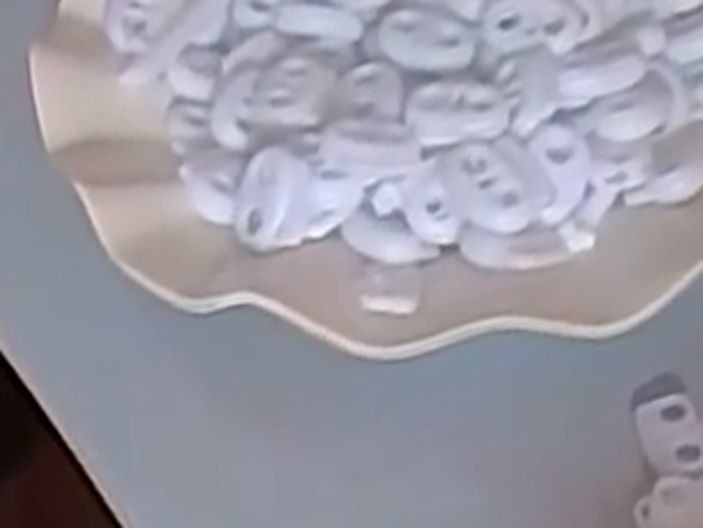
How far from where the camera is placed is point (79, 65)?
0.37 meters

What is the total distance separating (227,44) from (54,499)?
62.0 centimetres

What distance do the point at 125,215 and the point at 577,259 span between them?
9.3 cm

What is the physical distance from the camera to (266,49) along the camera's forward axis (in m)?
0.37

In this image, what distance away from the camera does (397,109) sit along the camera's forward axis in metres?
0.34

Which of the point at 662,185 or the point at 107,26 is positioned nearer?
the point at 662,185

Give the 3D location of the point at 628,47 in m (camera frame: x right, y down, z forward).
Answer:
(0.061, -0.047, 0.353)

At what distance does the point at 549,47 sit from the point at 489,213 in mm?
45

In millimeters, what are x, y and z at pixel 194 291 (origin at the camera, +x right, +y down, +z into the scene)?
(-31, 5, 317)

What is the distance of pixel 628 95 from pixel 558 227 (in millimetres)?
37

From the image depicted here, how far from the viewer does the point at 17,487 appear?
3.077 ft

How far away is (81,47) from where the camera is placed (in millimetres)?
376

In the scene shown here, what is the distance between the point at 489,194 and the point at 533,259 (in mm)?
16

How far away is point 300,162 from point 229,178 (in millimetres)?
17

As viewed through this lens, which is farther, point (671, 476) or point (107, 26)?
point (107, 26)

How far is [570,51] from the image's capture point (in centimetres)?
34.7

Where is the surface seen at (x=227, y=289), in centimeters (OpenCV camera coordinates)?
(-2.4, 0.5, 31.5)

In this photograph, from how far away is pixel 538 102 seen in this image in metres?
0.34

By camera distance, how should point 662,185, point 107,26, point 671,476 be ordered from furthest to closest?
point 107,26, point 662,185, point 671,476

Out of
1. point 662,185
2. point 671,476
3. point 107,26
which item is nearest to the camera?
point 671,476

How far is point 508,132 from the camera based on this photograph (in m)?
0.33

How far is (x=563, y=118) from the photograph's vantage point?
1.110 ft

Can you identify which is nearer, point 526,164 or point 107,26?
point 526,164
